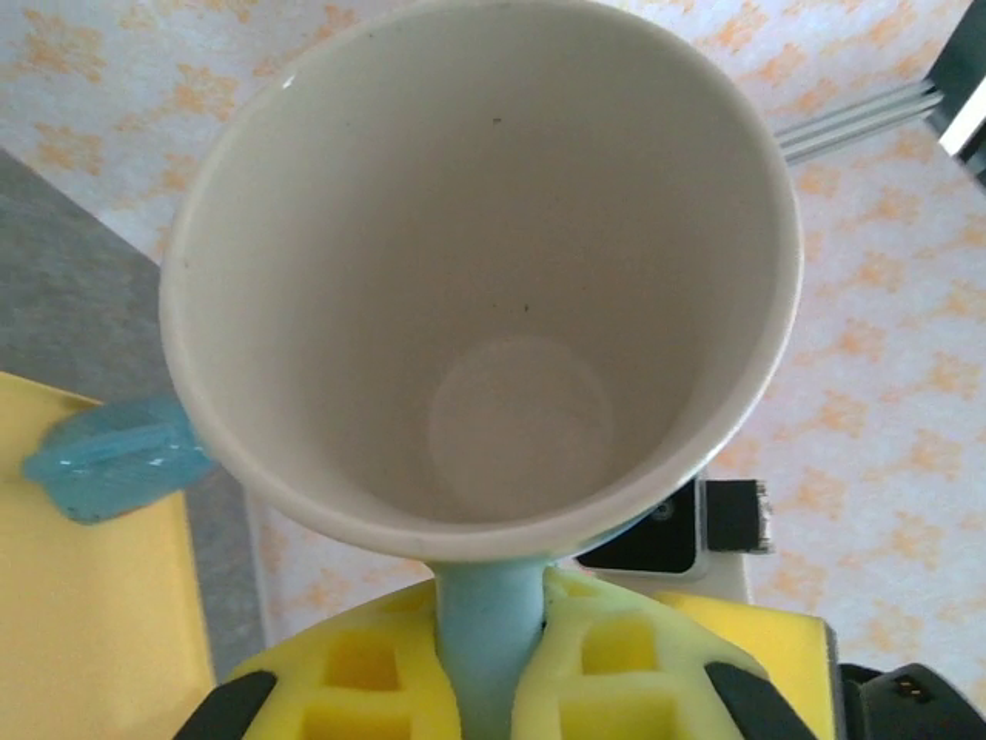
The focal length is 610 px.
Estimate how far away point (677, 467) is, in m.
0.063
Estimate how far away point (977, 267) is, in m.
0.691
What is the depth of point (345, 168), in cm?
10.6
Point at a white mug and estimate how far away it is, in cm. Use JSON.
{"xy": [484, 261], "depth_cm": 13.1}
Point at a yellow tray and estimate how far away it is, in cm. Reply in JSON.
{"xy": [103, 648], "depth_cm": 40.3}
